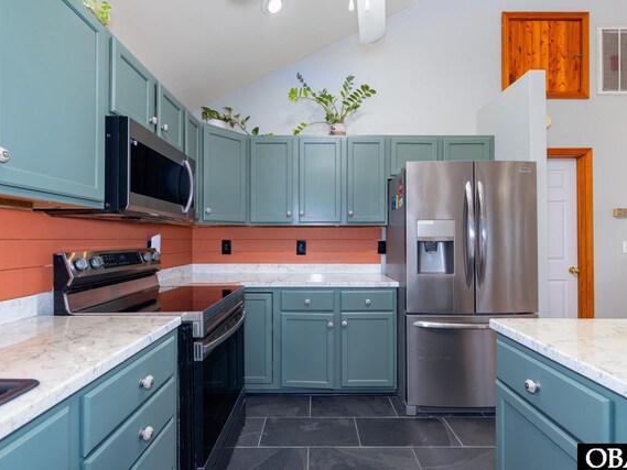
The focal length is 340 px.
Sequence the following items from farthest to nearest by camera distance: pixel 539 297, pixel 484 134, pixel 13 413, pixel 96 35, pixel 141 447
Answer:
pixel 484 134
pixel 539 297
pixel 96 35
pixel 141 447
pixel 13 413

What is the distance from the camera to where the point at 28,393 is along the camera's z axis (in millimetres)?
661

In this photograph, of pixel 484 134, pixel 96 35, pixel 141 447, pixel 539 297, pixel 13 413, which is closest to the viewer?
pixel 13 413

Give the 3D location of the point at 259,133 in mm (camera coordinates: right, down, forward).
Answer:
(-502, -942, 3122)

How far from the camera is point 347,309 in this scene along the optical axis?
2471mm

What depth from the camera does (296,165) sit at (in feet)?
9.12

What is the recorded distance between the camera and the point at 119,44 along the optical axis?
1425 millimetres

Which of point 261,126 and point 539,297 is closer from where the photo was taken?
point 539,297

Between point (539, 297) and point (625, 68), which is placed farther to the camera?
point (625, 68)

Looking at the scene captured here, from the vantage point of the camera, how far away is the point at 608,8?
3.23 metres

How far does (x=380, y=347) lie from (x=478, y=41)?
2.97m

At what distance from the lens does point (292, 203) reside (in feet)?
9.14

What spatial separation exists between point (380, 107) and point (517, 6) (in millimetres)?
1648

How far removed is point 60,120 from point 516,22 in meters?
3.89

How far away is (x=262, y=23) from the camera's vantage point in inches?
96.5

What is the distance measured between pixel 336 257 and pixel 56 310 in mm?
2129

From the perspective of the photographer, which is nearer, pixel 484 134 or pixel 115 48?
pixel 115 48

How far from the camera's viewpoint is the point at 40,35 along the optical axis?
101 centimetres

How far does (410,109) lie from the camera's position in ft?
10.4

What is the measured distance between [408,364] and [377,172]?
1.49 meters

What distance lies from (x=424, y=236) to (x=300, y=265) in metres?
1.25

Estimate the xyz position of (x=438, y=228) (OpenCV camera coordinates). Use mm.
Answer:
(825, -44, 2230)

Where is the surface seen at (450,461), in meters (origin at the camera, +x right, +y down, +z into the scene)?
(0.73, 1.21, 1.79)
